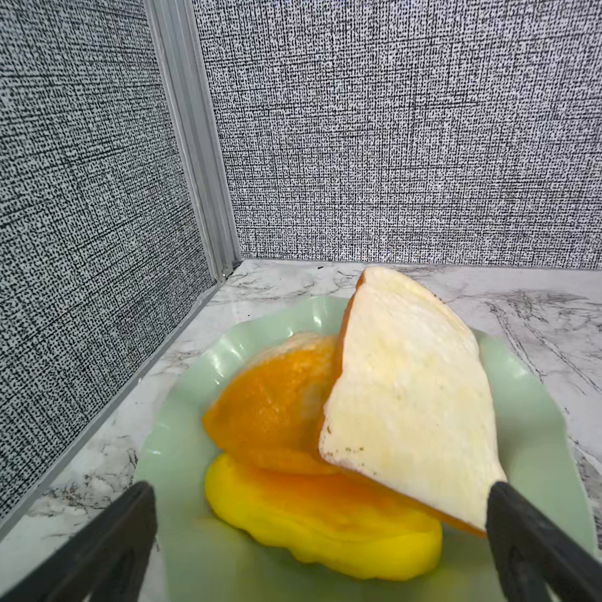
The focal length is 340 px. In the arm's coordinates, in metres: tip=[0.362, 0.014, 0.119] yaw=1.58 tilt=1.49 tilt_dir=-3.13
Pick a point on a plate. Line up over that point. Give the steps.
Plate: pixel (187, 381)
Going straight down, the gripper lands: below the image
Offset right in the image ≈ -0.084 m
Offset up in the image ≈ 0.111 m
Image right, in the arm's axes = (cos(yaw), sin(yaw)) = (cos(1.58), sin(1.58)) = (-0.009, 1.000)
Image up, in the arm's axes = (-sin(yaw), cos(yaw)) = (-1.000, -0.009)
Move = offset right * image right + offset up * image up = -0.084 * (-0.009, 1.000) + 0.111 * (-1.000, -0.009) = (-0.110, -0.085) m
Target = tip + move = (0.362, 0.014) + (-0.110, -0.085) = (0.252, -0.071) m
Length of the move = sqrt((-0.110)^2 + (-0.085)^2) = 0.139 m
Lined up already (within 0.02 m)? 0.139 >= 0.02, so no
